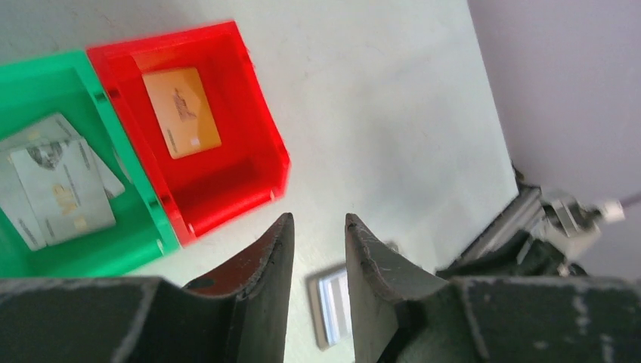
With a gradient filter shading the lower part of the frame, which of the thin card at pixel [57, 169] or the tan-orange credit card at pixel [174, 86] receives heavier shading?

The thin card

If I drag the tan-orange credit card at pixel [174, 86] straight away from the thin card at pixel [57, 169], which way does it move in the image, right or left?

Right

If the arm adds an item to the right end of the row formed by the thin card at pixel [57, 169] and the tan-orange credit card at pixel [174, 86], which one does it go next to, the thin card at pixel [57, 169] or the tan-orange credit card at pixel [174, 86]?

The tan-orange credit card

